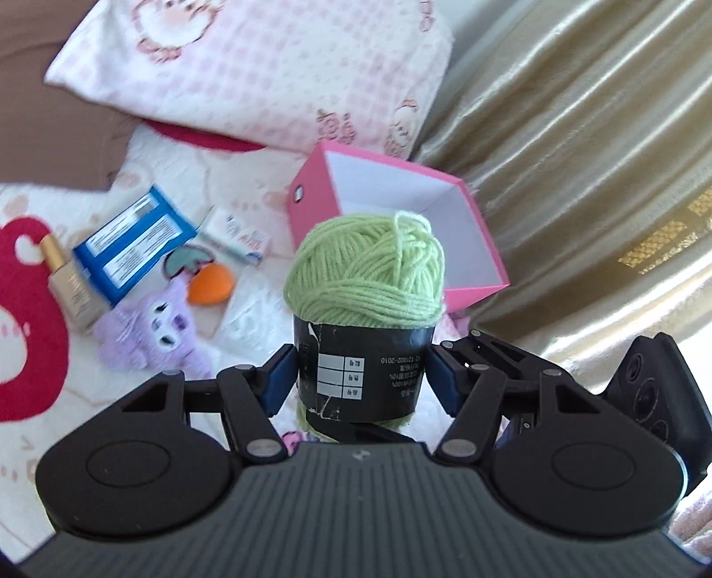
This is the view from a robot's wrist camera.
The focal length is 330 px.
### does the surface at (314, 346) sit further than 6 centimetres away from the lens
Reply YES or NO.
YES

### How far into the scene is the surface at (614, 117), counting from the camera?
52.4 centimetres

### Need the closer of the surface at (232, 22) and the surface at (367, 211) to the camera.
the surface at (232, 22)

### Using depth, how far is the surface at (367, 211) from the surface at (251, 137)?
22.2 centimetres

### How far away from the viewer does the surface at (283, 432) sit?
30.4 centimetres

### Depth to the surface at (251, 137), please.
43.7 centimetres

